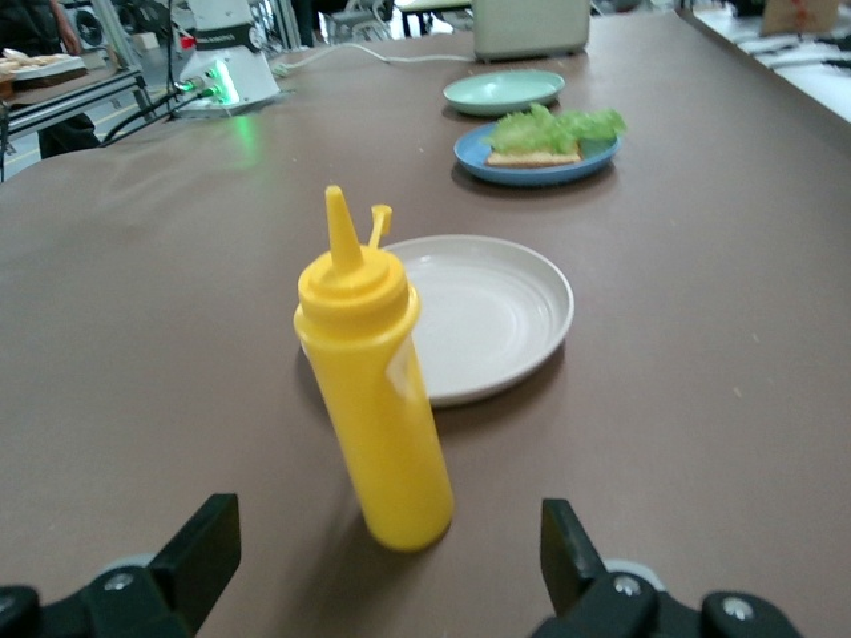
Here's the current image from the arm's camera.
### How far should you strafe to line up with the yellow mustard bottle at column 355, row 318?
About 1.3 cm to the left.

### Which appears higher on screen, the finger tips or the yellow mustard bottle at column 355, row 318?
In the camera image, the yellow mustard bottle at column 355, row 318 appears higher than the finger tips.

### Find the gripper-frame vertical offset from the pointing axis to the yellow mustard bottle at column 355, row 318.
It's 5.9 cm up in the gripper's frame.

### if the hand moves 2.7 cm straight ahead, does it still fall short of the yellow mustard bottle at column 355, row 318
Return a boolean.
False

